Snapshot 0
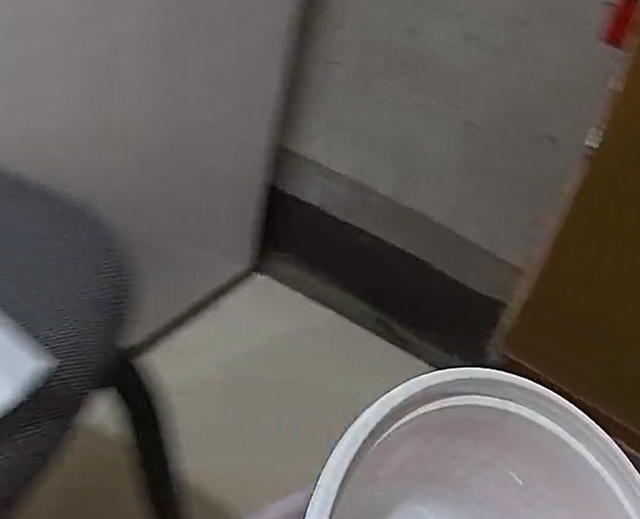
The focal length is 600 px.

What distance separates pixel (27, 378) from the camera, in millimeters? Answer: About 161 millimetres
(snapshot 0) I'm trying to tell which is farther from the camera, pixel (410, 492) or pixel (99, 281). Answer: Pixel (99, 281)
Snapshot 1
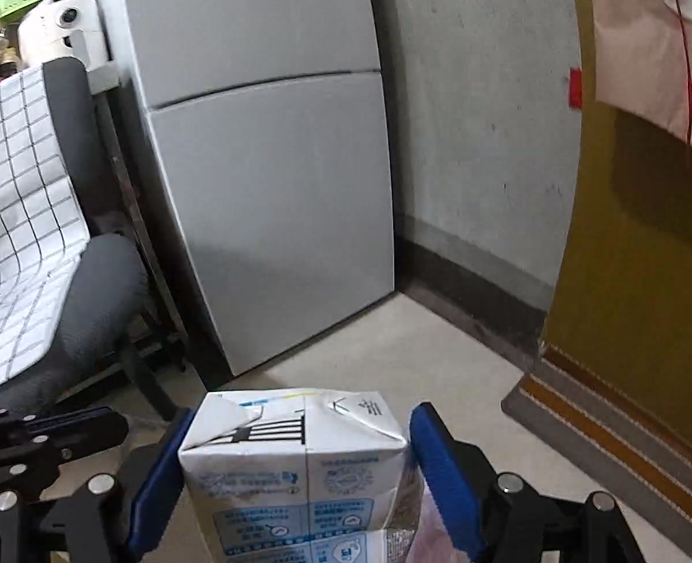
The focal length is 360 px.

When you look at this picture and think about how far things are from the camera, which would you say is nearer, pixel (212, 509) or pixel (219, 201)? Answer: Pixel (212, 509)
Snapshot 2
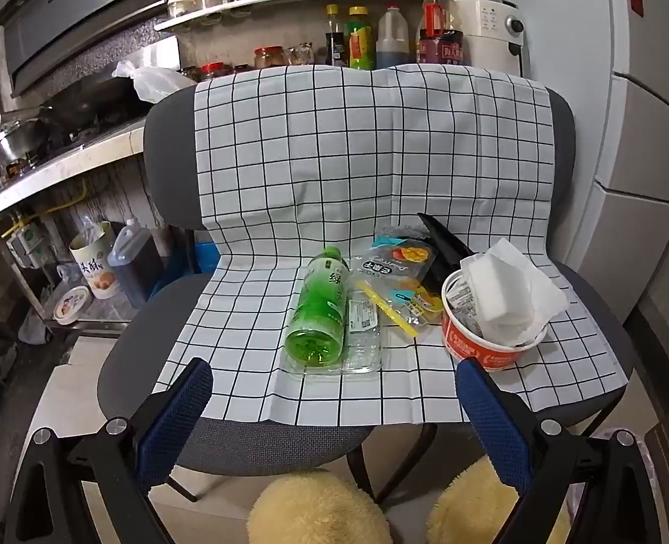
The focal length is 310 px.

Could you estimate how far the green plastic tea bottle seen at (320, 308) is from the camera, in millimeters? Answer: About 361 millimetres
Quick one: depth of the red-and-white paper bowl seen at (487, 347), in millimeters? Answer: About 290 millimetres
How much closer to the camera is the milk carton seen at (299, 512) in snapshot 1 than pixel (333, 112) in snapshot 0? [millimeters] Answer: 874 millimetres
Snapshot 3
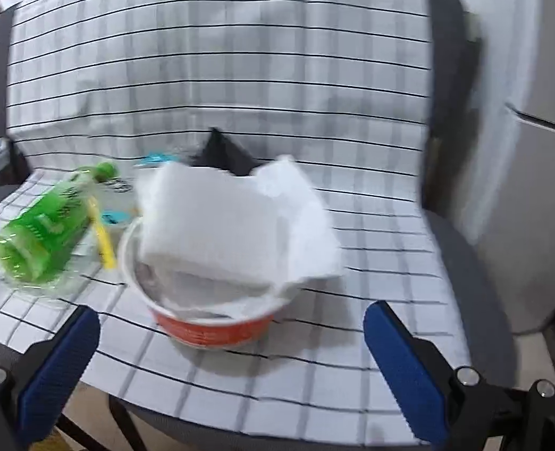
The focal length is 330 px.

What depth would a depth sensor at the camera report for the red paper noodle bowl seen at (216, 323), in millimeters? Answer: About 202 millimetres
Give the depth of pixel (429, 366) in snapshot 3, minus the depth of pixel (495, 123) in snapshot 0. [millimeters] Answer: -764 millimetres
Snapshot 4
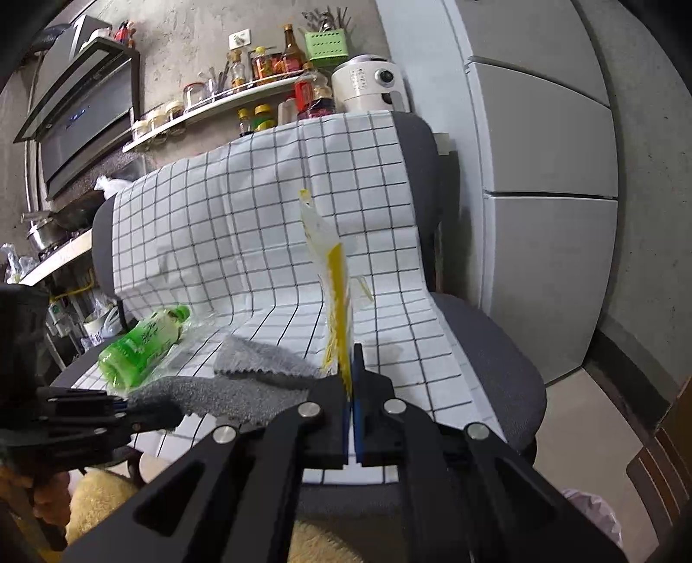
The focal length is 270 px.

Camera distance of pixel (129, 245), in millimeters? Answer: About 450 millimetres
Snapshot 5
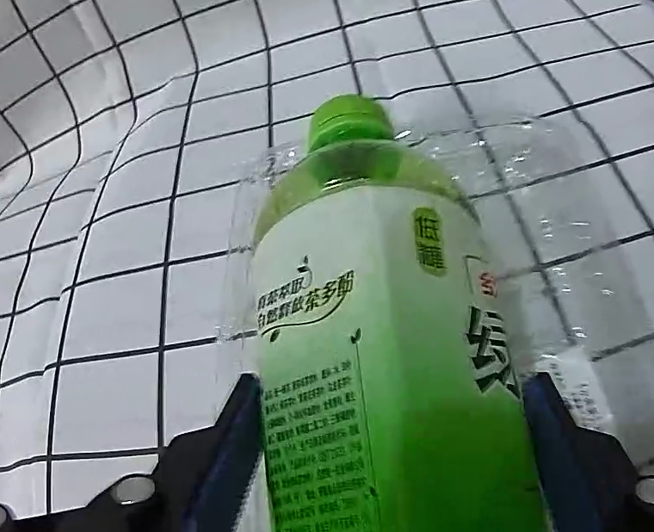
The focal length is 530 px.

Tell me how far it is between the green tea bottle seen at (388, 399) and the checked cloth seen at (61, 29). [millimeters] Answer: About 310 millimetres
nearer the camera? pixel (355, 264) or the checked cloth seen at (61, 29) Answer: Pixel (355, 264)
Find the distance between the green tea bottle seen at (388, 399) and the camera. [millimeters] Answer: About 96 millimetres
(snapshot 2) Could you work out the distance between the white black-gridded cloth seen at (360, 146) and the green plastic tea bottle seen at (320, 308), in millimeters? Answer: About 273 millimetres
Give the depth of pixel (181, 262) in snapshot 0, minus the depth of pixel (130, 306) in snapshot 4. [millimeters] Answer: 353 millimetres
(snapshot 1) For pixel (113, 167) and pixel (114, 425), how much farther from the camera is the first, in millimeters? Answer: About 412 millimetres
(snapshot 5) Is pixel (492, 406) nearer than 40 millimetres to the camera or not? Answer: No
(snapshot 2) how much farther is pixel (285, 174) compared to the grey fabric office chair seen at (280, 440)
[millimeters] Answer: About 185 millimetres
